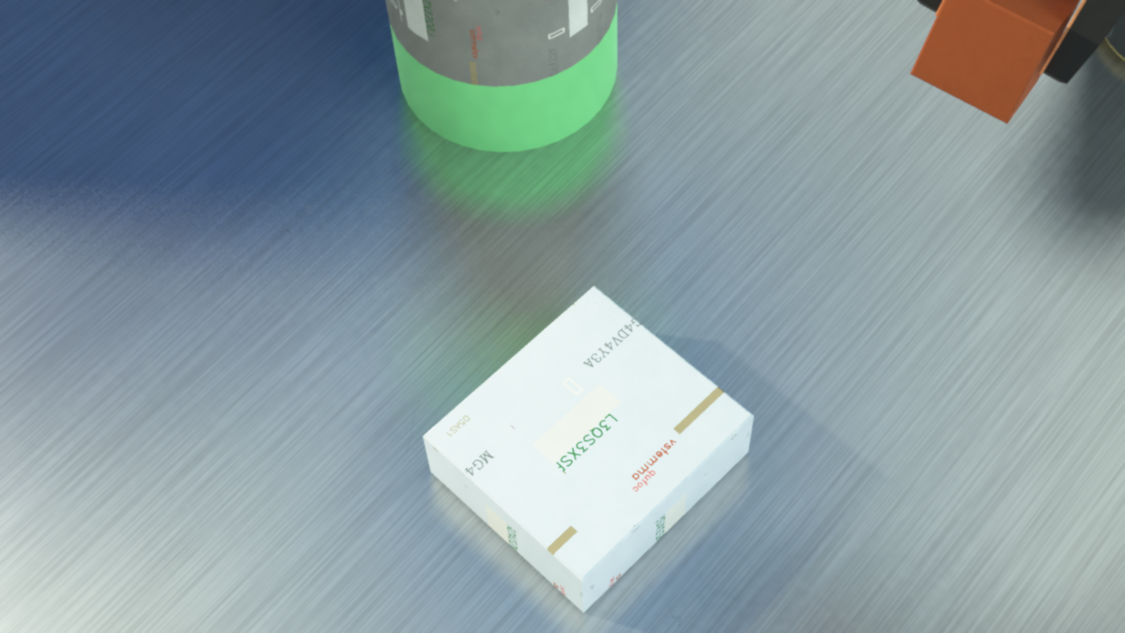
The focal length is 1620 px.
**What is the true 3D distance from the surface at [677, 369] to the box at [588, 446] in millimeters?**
42

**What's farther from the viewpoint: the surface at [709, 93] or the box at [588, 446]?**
surface at [709, 93]

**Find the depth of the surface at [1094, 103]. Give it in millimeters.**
637

